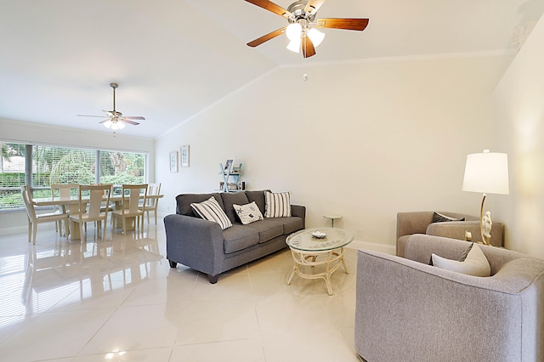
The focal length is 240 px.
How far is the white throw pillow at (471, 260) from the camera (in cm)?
139.2
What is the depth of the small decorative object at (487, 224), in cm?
216.2
